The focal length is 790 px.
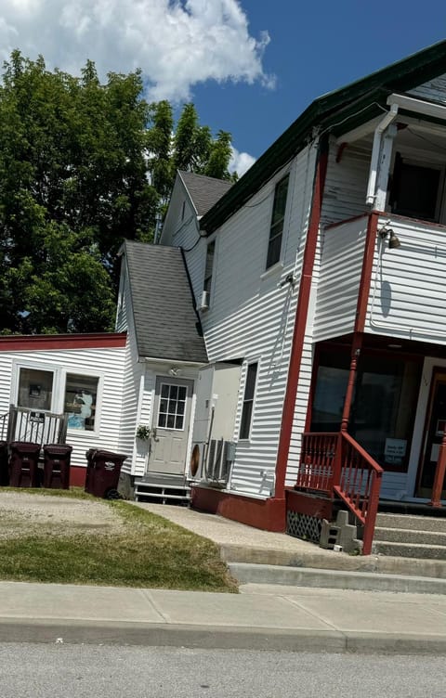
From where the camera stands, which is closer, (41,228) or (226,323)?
(226,323)

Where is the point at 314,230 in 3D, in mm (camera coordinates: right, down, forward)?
(1367, -1770, 11812)

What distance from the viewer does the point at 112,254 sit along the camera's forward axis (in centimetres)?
3028

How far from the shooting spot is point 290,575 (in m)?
8.82

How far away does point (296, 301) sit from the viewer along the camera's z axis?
11977mm

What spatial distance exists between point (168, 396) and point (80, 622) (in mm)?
10789

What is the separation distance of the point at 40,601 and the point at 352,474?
250 inches

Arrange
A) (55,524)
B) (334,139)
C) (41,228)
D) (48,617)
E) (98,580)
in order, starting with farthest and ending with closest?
(41,228) > (334,139) > (55,524) > (98,580) > (48,617)

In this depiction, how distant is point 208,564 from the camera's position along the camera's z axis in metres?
8.55

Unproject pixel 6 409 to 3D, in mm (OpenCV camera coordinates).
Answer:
(-4807, 1354, 17594)

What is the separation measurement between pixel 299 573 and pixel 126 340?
423 inches

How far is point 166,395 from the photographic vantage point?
16.8m

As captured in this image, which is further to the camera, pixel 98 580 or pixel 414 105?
pixel 414 105

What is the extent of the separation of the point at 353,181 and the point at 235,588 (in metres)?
6.56

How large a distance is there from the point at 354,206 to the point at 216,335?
5334mm

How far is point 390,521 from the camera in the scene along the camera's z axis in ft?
34.0

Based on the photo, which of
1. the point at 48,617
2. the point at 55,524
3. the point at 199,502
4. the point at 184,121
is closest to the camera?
the point at 48,617

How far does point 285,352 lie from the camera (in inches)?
480

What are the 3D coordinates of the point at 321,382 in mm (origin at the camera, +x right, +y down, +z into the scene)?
(1513, 523, 12203)

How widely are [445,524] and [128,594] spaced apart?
5.14 m

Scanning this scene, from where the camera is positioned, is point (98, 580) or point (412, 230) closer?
point (98, 580)

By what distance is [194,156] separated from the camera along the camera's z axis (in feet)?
109

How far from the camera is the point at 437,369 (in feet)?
41.1
